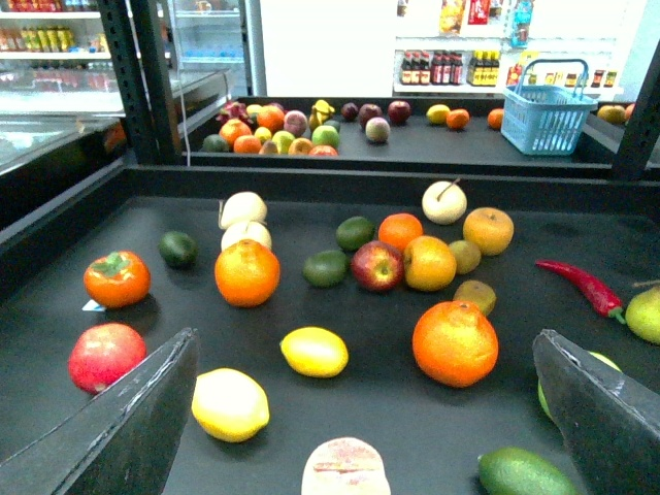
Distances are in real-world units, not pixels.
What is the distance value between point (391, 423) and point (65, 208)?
2.402 ft

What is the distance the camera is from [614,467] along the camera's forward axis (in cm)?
7.6

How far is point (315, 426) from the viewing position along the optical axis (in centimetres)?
45.7

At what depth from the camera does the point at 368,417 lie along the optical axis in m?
0.469

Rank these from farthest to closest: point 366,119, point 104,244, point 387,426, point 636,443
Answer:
point 366,119, point 104,244, point 387,426, point 636,443

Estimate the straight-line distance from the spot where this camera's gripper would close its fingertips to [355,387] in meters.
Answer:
0.430

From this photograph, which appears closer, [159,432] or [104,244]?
[159,432]

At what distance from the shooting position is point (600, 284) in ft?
2.135

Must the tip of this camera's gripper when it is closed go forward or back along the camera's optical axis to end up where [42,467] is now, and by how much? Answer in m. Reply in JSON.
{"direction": "back", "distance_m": 0.041}

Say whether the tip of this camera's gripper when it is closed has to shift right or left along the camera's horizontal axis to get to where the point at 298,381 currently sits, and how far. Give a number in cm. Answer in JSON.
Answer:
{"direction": "left", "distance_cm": 4.7}

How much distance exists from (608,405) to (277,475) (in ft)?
1.298

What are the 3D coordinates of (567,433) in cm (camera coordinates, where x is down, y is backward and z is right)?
(3.9, -8.8, 5.1)

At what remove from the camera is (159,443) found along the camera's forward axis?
0.081m

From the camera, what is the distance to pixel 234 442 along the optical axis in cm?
43.6

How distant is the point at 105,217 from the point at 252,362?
57.2cm

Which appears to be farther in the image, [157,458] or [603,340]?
[603,340]

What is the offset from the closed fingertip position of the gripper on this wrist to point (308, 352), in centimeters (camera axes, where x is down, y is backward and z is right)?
(9.9, -40.2, -3.4)

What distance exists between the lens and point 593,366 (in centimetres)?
8.2

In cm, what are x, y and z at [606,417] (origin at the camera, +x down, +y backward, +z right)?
(3.1, -7.6, 5.2)

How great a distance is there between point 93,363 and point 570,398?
49.4 centimetres

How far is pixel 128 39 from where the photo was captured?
3.008 ft

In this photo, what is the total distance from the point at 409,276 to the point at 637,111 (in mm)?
677

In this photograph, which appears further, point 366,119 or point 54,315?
point 366,119

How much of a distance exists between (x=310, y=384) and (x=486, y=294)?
296mm

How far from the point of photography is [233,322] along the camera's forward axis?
0.619 metres

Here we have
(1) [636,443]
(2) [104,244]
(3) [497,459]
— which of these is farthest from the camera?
(2) [104,244]

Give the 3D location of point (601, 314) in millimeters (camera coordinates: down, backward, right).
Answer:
(93, -615, 411)
